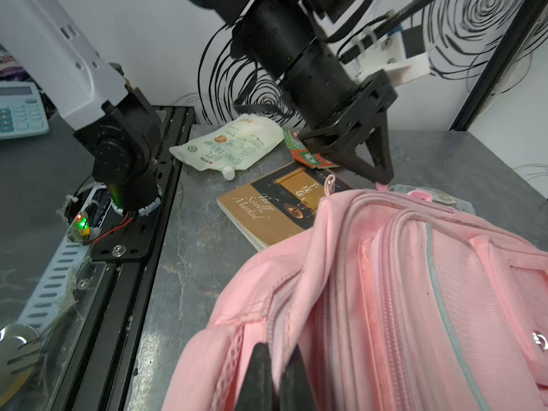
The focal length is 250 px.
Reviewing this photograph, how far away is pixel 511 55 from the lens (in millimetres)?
591

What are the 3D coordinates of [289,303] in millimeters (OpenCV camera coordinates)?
(6, 37, 101)

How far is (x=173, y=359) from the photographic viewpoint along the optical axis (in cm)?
25.8

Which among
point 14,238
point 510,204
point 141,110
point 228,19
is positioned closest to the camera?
point 228,19

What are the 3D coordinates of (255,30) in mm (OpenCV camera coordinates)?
(-16, -139, 216)

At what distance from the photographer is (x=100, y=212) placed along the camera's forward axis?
0.366 m

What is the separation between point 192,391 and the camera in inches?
3.46

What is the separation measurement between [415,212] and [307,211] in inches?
7.72

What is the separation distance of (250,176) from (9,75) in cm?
65.9

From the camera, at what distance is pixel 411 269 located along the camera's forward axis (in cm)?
16.6

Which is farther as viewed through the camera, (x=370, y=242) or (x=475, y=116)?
(x=475, y=116)

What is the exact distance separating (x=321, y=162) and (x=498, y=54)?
52.4cm

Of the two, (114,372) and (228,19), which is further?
(114,372)

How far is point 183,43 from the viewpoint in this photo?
21.08 inches

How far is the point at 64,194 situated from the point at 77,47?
24.5cm

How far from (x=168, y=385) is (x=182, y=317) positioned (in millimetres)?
63

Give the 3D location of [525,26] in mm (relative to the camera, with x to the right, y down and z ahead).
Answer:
(549, -366, 554)

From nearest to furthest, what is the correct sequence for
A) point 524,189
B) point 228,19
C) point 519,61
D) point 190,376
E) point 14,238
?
point 190,376 → point 228,19 → point 14,238 → point 524,189 → point 519,61

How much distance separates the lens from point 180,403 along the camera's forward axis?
8.7 cm

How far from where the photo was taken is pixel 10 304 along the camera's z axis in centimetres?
27.7

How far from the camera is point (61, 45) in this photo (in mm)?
230

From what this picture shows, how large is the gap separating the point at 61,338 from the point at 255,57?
330 millimetres

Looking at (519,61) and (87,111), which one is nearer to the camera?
(87,111)
